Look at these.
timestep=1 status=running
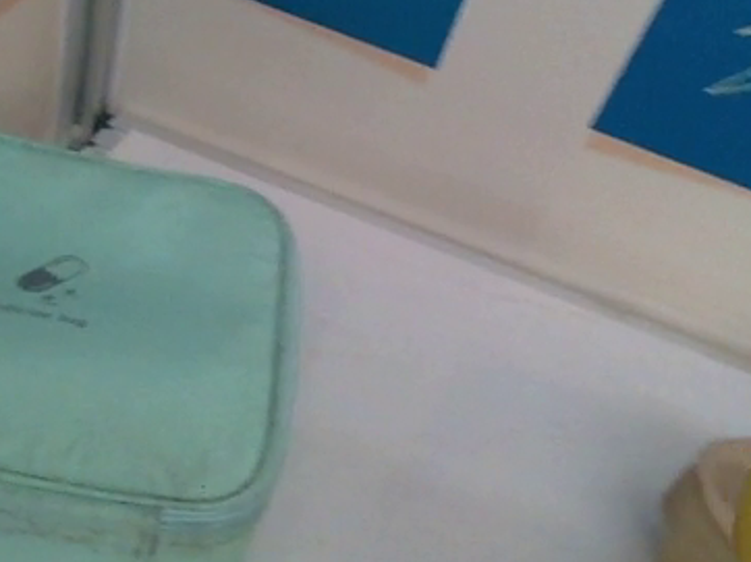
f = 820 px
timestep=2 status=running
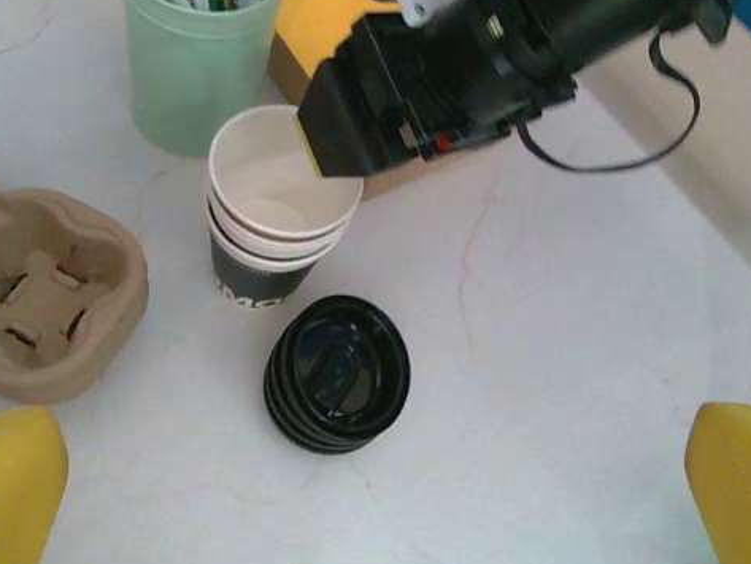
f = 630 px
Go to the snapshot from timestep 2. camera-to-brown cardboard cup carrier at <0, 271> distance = 36.5 cm
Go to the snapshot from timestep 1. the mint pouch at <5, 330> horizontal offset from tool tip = 14.8 cm to the left
